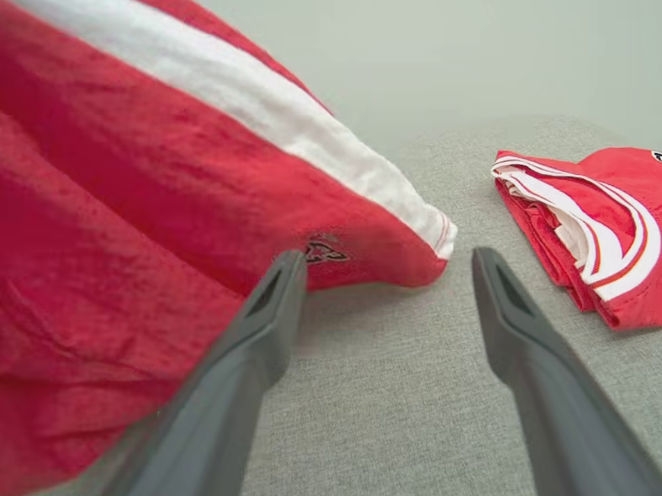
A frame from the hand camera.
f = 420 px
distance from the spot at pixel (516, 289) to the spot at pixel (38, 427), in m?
approx 0.192 m
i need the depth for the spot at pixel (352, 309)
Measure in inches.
Approximately 10.9 in.
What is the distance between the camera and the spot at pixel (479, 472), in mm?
I'd say 195 mm.
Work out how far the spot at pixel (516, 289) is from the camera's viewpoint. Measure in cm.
Its depth is about 8.8 cm.
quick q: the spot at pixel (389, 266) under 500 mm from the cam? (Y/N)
Y
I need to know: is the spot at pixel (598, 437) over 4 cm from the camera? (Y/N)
Y
